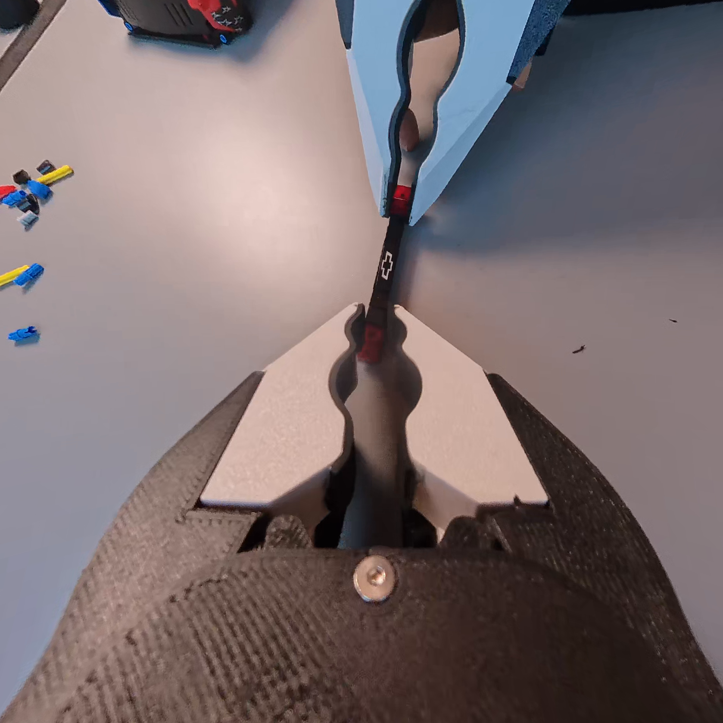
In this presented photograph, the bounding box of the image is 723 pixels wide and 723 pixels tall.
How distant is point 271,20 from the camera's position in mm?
238

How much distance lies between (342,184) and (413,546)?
17.8 cm

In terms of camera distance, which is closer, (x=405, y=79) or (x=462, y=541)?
(x=462, y=541)

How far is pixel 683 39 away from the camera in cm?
16.2

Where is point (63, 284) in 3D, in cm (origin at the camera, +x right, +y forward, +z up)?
(-17.3, 21.0, 4.6)

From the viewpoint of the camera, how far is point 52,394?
190 mm

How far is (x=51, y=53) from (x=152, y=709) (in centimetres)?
44.6

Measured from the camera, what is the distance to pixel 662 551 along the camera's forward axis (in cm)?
11.6

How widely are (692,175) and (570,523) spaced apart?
0.18 meters

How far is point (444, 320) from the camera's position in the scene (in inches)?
6.06

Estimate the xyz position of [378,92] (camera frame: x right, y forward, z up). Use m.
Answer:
(0.007, 0.130, 0.106)

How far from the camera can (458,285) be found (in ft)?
0.51

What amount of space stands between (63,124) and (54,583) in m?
0.30

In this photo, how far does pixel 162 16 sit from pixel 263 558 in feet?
1.14

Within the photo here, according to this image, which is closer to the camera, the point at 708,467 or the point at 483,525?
the point at 483,525

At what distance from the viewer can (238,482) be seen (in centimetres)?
7.0

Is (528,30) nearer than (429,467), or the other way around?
(429,467)

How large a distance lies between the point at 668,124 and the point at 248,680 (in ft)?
0.81

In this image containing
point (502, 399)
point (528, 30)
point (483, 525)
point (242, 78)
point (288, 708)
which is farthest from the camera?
point (242, 78)

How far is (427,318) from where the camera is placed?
156mm

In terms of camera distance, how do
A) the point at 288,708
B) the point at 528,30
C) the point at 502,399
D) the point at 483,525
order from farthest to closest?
the point at 528,30
the point at 502,399
the point at 483,525
the point at 288,708

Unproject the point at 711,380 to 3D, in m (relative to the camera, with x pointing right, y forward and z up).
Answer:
(0.132, 0.124, -0.007)

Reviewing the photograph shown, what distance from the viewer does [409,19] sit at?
0.12 meters
